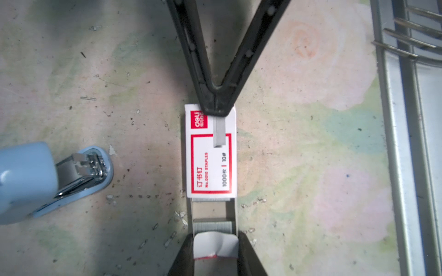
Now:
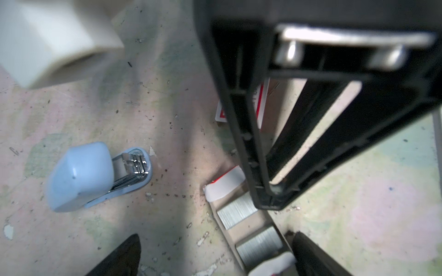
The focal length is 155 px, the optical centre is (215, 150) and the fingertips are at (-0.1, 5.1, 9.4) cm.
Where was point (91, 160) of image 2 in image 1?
[26, 164]
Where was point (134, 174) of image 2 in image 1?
[90, 176]
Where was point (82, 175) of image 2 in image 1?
[13, 181]
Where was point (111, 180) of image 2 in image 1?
[54, 185]
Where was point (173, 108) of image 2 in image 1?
[134, 103]
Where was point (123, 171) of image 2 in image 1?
[75, 173]
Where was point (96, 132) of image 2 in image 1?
[46, 131]
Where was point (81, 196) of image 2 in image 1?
[16, 205]
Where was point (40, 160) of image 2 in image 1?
out of view
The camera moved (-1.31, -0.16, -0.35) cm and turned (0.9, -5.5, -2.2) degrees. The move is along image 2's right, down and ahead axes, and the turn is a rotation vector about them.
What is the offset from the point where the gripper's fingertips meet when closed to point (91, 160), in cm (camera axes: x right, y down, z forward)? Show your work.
In image 1: (26, 164)
Lens distortion: small
Corrected for the turn = (26, 164) rotated by (-0.9, 5.5, 2.2) degrees = (59, 159)
Shift in x = 59 - 91 = -32 px
Pixels from centre = 59 - 215 = -156 px
Depth = (focal length * move right - pixels from centre * move ahead) / shift = (155 * (-1.31) - (-156) * (-0.35)) / (-32) = (-203.05 - 54.6) / (-32) = -257.65 / (-32) = 8.1 cm
Right of the camera = (x - centre x) * depth / focal length = (91 - 215) * 8.1 / 155 = -6.5 cm
Down from the camera = (y - centre y) * depth / focal length = (160 - 150) * 8.1 / 155 = 0.5 cm
From the fingertips = (right, down, depth) - fingertips = (-6.5, 0.5, 8.1) - (-0.1, 5.1, 9.4) = (-6.4, -4.6, -1.3) cm
Between the fingers? no
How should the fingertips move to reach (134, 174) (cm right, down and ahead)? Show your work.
In image 1: (90, 176)
Lens distortion: small
Corrected for the turn = (90, 176) rotated by (-0.9, 5.5, 2.2) degrees = (112, 172)
Shift in x = 112 - 134 = -22 px
Pixels from centre = 112 - 215 = -103 px
Depth = (focal length * move right - pixels from centre * move ahead) / shift = (155 * (-1.31) - (-103) * (-0.35)) / (-22) = (-203.05 - 36.05) / (-22) = -239.1 / (-22) = 10.9 cm
Right of the camera = (x - centre x) * depth / focal length = (134 - 215) * 10.9 / 155 = -5.7 cm
Down from the camera = (y - centre y) * depth / focal length = (174 - 150) * 10.9 / 155 = 1.7 cm
From the fingertips = (right, down, depth) - fingertips = (-5.7, 1.7, 10.9) - (-0.1, 5.1, 9.4) = (-5.6, -3.4, 1.5) cm
Between the fingers? no
